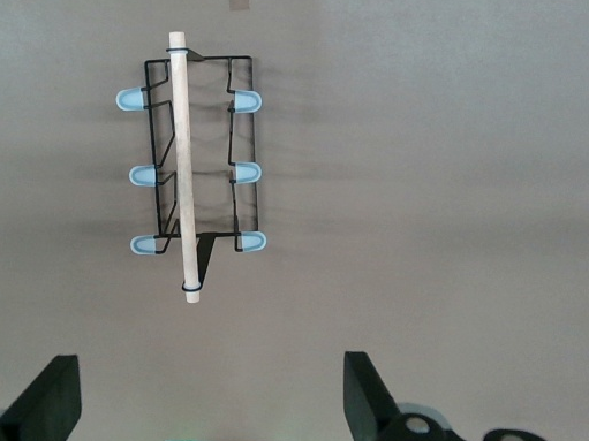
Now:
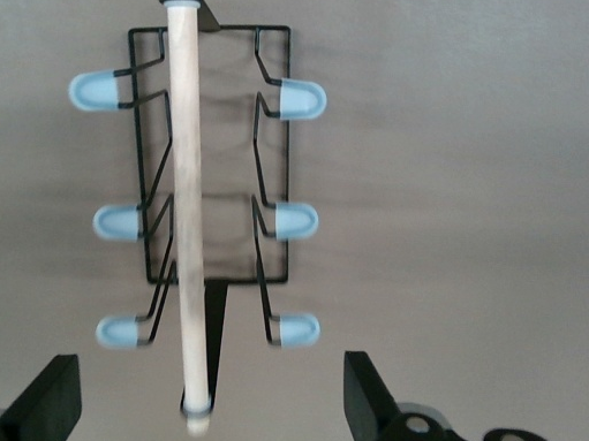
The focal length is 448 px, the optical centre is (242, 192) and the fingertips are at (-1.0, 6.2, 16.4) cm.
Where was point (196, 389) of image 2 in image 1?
[191, 275]
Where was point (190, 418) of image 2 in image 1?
[188, 293]
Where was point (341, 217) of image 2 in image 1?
[294, 185]
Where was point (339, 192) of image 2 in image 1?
[291, 168]
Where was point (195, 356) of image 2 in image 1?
[189, 249]
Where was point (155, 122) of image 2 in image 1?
[162, 122]
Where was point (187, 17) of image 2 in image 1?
[180, 57]
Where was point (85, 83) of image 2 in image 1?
[124, 96]
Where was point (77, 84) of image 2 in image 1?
[119, 97]
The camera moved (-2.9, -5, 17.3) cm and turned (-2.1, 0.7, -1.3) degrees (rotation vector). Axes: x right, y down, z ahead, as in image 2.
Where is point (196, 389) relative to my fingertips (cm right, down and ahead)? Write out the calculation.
Same point in image 1: (191, 275)
Lens distortion: small
Without the rotation = (191, 275) rotated by (2.1, -0.7, 1.3) degrees = (184, 257)
Disparity in y = 257 - 389 = -132 px
Pixels from centre = 257 - 192 = 65 px
Depth = (focal length * move down - pixels from centre * move ahead) / disparity = (448 * (-5) - 65 * 17.3) / (-132) = (-2240 - 1124.5) / (-132) = -3364.5 / (-132) = 25.5 cm
Right of the camera = (x - centre x) * depth / focal length = (196 - 242) * 25.5 / 448 = -2.6 cm
Down from the camera = (y - centre y) * depth / focal length = (389 - 192) * 25.5 / 448 = 11.2 cm
Offset = (right, down, depth) - fingertips = (-2.6, 11.2, 25.5) - (-1.0, 6.2, 16.4) = (-1.6, 5.0, 9.1) cm
Would the fingertips close on that exact spot? no
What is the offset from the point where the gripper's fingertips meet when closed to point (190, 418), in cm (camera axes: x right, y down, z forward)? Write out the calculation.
Same point in image 1: (188, 293)
Lens distortion: small
Without the rotation = (188, 293) rotated by (2.1, -0.7, 1.3) degrees = (181, 275)
Disparity in y = 275 - 418 = -143 px
Pixels from centre = 275 - 192 = 83 px
Depth = (focal length * move down - pixels from centre * move ahead) / disparity = (448 * (-5) - 83 * 17.3) / (-143) = (-2240 - 1435.9) / (-143) = -3675.9 / (-143) = 25.7 cm
Right of the camera = (x - centre x) * depth / focal length = (190 - 242) * 25.7 / 448 = -3.0 cm
Down from the camera = (y - centre y) * depth / focal length = (418 - 192) * 25.7 / 448 = 13.0 cm
Offset = (right, down, depth) - fingertips = (-3.0, 13.0, 25.7) - (-1.0, 6.2, 16.4) = (-2.0, 6.8, 9.3) cm
Would the fingertips close on that exact spot? no
